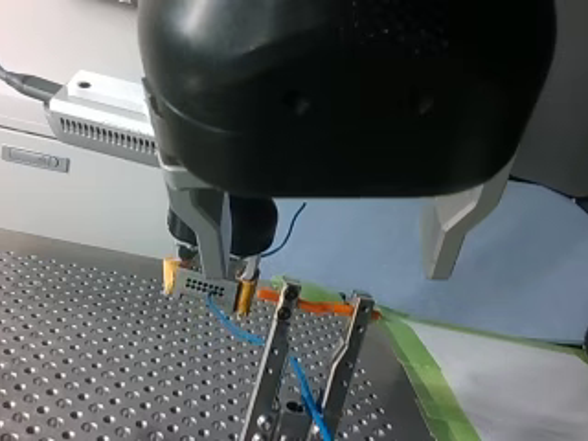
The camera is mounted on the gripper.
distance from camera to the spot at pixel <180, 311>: 52.3cm
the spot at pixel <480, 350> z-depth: 63.5cm
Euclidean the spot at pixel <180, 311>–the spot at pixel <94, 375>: 14.0cm
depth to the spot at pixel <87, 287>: 52.1cm
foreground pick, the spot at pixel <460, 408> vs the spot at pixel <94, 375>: The spot at pixel <94, 375>
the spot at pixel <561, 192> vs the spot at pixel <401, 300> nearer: The spot at pixel <401, 300>
